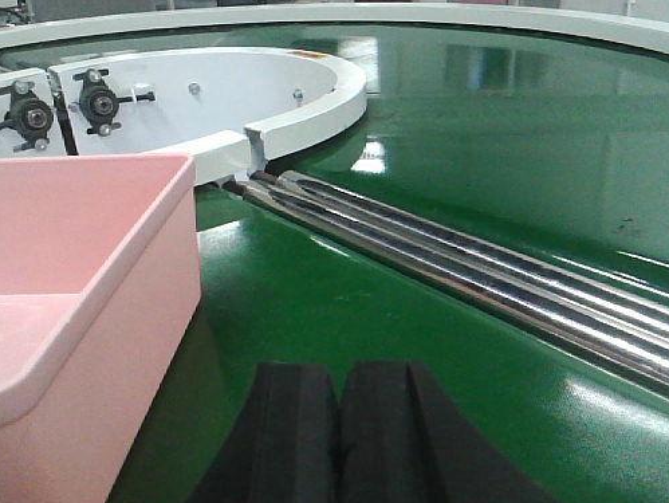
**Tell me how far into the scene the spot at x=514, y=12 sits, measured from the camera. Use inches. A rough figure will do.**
51

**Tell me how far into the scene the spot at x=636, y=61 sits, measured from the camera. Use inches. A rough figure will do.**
39

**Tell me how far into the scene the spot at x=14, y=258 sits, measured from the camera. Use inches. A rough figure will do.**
18

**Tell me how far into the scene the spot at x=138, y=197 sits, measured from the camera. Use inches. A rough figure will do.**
17

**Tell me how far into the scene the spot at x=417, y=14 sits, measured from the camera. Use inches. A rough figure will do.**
55

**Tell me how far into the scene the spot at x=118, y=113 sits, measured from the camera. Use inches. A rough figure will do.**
42

